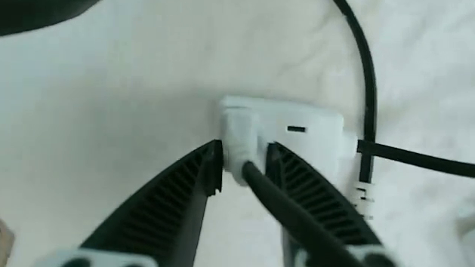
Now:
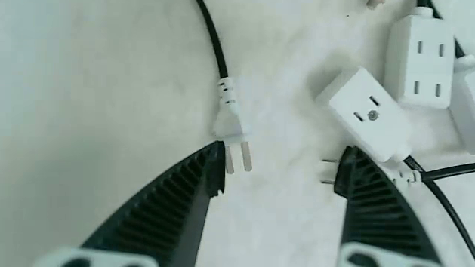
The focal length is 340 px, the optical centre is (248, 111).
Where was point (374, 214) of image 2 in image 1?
on the gripper
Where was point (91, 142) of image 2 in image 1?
hidden
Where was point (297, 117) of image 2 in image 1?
[431, 249]
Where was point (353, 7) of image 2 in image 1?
out of view
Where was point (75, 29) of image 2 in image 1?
[195, 64]
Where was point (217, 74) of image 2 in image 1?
[354, 171]
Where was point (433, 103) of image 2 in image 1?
out of view
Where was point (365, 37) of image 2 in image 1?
out of view
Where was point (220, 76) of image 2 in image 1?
[359, 176]
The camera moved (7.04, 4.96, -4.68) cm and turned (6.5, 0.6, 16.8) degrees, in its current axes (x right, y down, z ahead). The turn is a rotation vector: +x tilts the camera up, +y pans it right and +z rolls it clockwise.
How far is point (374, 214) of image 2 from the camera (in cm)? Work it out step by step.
Same point in image 1: it moves with the camera, so can't triangulate
Depth: about 9.1 cm
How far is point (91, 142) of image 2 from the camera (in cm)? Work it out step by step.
Same point in image 1: hidden, so can't triangulate
Depth: about 19.0 cm
